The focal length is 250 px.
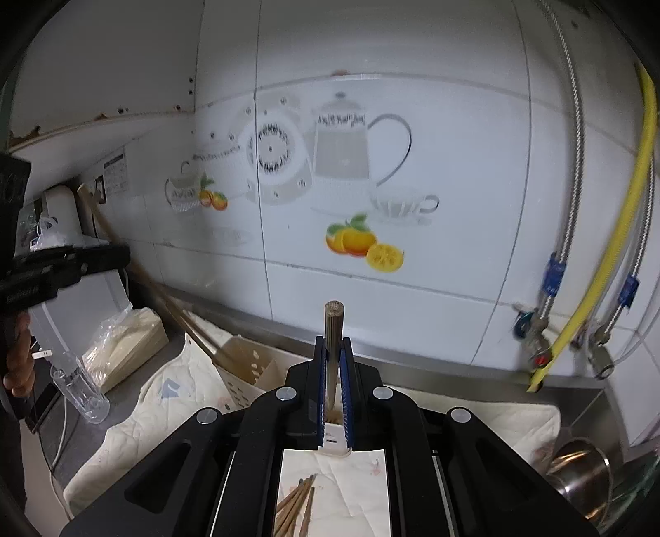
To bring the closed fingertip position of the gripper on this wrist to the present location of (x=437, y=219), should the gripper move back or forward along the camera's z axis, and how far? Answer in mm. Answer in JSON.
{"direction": "forward", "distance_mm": 128}

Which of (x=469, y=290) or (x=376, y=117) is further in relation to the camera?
(x=469, y=290)

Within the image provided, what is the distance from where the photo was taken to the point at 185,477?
40 mm

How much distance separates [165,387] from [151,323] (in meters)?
0.178

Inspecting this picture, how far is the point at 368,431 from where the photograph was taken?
6.8cm

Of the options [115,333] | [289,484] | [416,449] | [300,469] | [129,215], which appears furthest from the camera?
[129,215]

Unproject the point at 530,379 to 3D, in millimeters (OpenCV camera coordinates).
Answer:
(306, 150, 275)

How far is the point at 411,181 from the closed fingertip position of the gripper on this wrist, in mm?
206

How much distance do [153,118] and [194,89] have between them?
0.083 metres

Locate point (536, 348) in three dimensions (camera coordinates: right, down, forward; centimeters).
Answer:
(23.1, 7.5, 20.5)

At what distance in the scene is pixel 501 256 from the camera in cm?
24.4

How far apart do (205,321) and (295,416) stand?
42.7 centimetres

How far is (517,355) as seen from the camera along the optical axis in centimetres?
28.4

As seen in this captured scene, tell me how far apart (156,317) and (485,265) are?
646 millimetres

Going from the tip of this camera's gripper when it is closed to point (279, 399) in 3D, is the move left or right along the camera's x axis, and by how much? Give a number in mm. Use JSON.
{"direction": "left", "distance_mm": 17}

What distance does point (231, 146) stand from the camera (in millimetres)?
302

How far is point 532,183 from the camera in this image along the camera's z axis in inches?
7.57

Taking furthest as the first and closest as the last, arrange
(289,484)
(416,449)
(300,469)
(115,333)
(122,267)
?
(115,333) > (300,469) > (289,484) > (122,267) > (416,449)

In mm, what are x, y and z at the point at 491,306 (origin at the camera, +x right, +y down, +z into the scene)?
(205, 32, 274)

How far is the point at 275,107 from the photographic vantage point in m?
0.257

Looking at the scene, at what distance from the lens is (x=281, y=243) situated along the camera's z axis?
0.348 m

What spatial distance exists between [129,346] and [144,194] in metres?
0.332

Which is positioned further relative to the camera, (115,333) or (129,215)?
(129,215)

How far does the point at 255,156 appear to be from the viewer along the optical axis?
298 millimetres

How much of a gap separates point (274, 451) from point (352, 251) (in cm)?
27.5

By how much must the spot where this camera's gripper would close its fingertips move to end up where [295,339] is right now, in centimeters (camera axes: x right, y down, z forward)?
(-5.4, 5.5, 25.8)

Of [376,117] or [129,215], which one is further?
[129,215]
